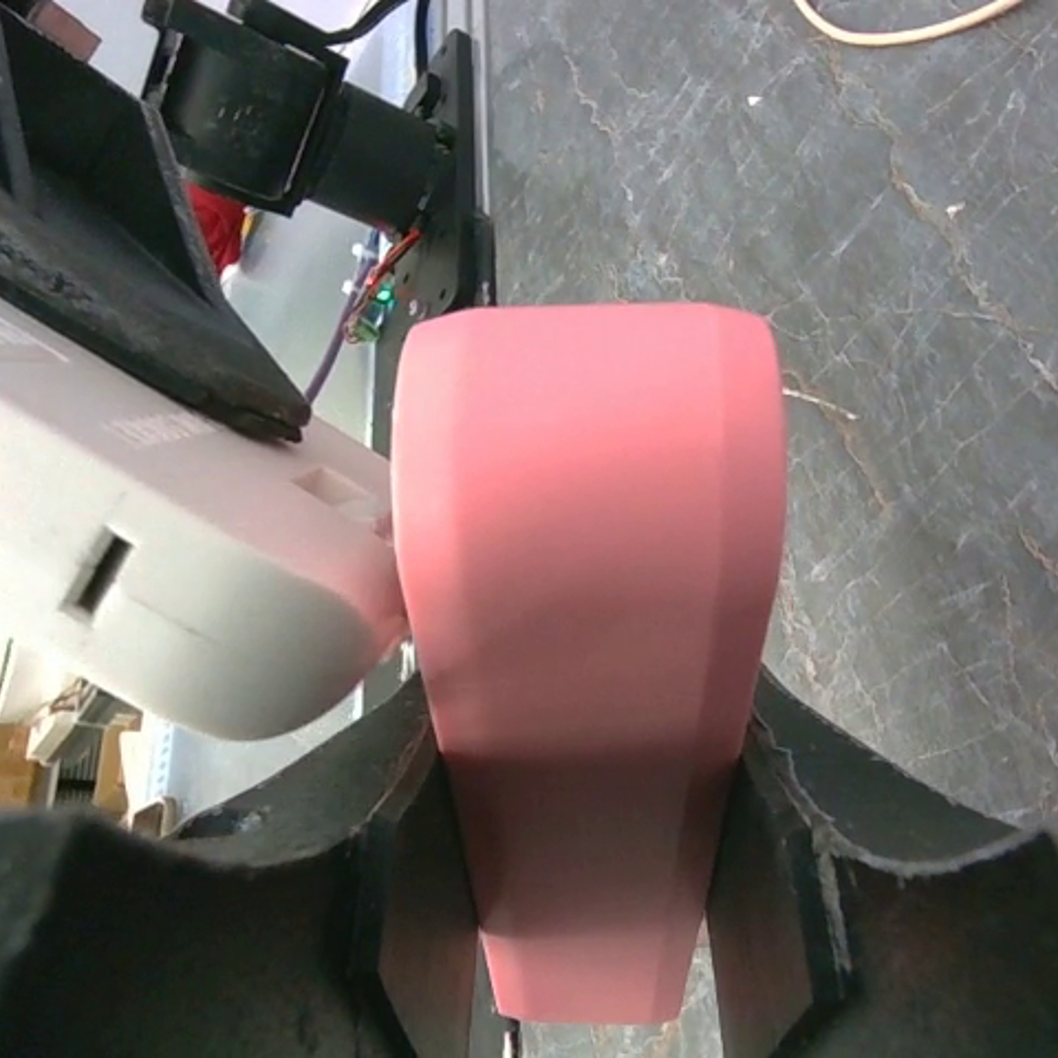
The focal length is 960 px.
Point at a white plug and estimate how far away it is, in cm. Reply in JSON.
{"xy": [51, 530], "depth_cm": 8.9}
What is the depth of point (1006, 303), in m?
0.217
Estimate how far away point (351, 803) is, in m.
0.079
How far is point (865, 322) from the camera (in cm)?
25.2
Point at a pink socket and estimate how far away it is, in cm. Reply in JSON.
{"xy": [591, 508], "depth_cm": 7.1}
